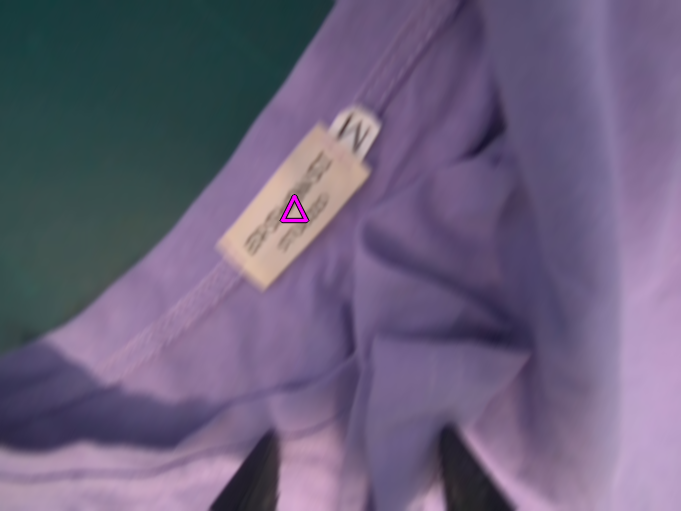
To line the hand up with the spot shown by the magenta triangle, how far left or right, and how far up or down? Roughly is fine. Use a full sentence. For a straight-on approach to the spot shown by the magenta triangle, shift the end effector 2 centimetres to the left and 6 centimetres up.
